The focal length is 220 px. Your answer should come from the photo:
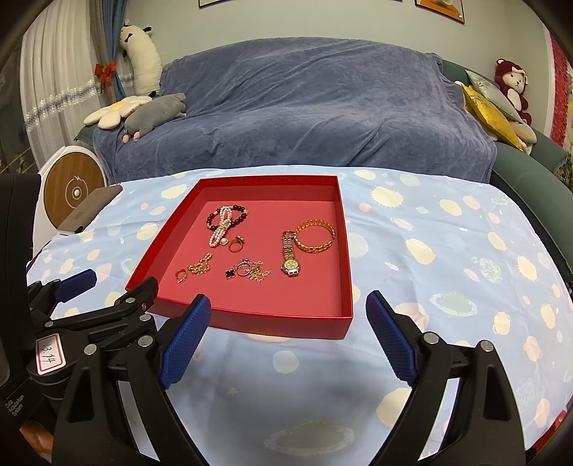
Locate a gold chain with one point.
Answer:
(201,267)

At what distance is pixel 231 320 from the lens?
190 mm

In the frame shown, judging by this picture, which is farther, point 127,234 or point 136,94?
point 136,94

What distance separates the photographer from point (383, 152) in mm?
799

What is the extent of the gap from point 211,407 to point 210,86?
1605 mm

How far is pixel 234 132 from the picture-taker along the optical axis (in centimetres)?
85.2

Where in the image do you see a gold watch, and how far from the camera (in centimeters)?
(290, 258), 27.5 centimeters

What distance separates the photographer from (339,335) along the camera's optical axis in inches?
7.35

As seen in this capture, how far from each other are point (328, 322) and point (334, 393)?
2.75 inches

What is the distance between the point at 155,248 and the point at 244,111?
1.033 metres

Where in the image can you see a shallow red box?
(344,251)

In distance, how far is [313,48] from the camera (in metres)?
1.003

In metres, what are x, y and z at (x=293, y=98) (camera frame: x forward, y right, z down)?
(1.040, 0.037, -0.731)

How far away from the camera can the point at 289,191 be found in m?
0.365

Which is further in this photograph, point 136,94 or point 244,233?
point 136,94

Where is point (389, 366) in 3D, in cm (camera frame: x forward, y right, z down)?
(16.5, 9.8, 12.7)

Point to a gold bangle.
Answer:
[315, 237]

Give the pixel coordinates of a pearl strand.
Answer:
[224, 224]

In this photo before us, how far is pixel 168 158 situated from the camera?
0.913 metres

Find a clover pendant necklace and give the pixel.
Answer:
(247, 271)

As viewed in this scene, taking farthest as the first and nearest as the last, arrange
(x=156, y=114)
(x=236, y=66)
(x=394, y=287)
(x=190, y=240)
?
(x=236, y=66) → (x=156, y=114) → (x=190, y=240) → (x=394, y=287)

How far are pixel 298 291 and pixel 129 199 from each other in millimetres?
469

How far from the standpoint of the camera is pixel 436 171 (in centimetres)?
78.0
